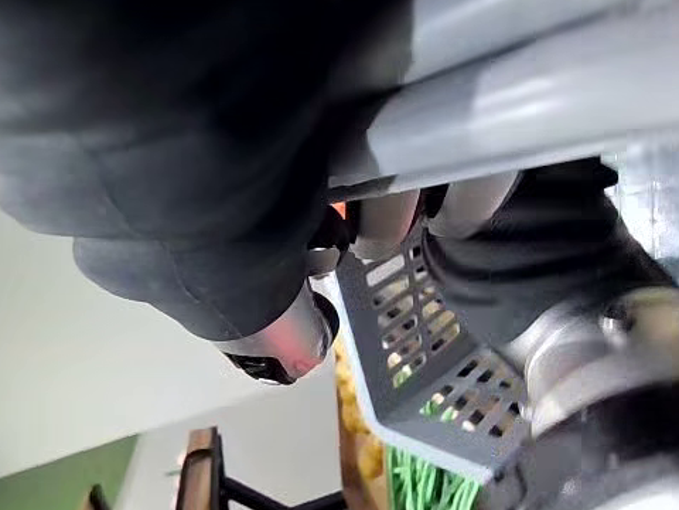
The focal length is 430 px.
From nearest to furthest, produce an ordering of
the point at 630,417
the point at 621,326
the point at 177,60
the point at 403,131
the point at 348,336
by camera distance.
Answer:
the point at 177,60
the point at 403,131
the point at 630,417
the point at 621,326
the point at 348,336

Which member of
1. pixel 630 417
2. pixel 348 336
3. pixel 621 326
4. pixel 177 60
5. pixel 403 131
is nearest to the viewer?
pixel 177 60

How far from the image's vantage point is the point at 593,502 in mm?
102

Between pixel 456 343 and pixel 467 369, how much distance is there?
0.024 m

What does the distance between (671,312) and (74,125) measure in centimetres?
17.9

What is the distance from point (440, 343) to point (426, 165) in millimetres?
315

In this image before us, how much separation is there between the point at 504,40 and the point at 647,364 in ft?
0.361

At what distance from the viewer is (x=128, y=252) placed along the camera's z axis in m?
0.070

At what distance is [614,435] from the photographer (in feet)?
0.356

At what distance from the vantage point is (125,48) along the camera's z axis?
4.5 cm

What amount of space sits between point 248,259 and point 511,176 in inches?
2.79

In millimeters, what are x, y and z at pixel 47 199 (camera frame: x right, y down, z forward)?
(-42, -8, 59)

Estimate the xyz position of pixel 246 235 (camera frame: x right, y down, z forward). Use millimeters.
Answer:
(-16, -3, 73)

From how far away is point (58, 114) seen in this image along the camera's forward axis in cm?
4.8

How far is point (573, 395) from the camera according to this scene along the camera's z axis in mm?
132

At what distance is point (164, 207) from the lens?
0.060m

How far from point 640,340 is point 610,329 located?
0.043ft

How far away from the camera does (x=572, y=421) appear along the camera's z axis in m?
0.120

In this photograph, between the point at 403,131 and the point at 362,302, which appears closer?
the point at 403,131

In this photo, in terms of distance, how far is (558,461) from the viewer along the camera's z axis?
0.116 meters

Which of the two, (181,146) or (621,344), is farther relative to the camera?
(621,344)

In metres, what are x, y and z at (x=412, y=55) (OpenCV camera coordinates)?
(0.010, -0.028, 0.066)

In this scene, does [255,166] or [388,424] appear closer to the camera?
[255,166]
